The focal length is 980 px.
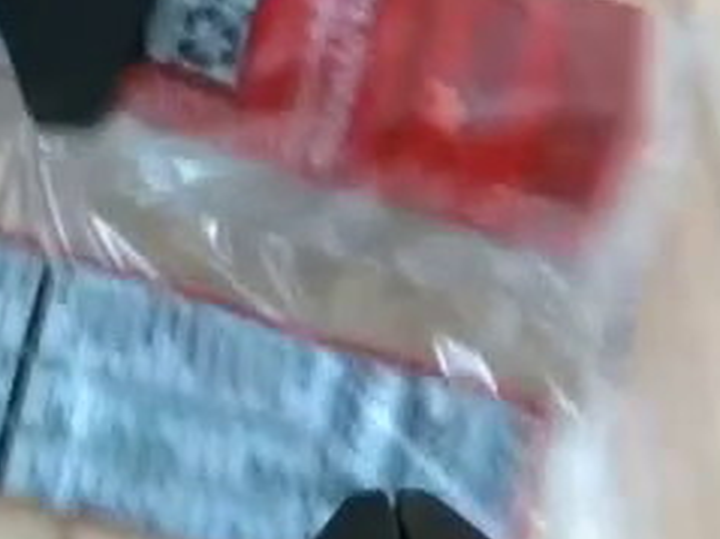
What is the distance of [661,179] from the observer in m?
0.18

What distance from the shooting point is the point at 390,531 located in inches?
3.58

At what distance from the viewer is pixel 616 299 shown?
0.568 feet

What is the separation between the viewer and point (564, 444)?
0.17 m

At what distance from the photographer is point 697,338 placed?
6.87 inches

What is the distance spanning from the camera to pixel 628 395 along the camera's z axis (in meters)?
0.17

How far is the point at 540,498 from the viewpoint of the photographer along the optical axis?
0.16 m

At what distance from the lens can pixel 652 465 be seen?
16.7 centimetres
